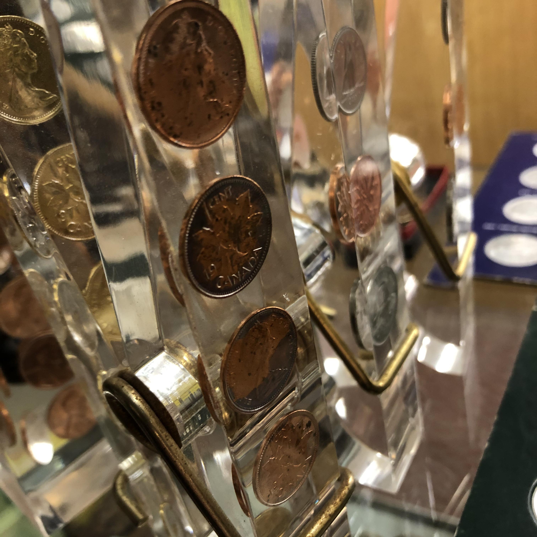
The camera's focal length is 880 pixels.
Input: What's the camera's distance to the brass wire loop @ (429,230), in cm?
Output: Roughly 25.6 centimeters.
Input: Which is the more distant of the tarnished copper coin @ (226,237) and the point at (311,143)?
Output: I'd go with the point at (311,143).
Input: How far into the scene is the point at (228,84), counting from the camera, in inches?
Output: The camera is 5.7 inches from the point at (228,84).
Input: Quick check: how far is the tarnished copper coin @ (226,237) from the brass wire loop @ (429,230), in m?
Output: roughly 0.121 meters
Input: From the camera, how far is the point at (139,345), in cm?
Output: About 15.8 centimeters.
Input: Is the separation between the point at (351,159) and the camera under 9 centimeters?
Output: no
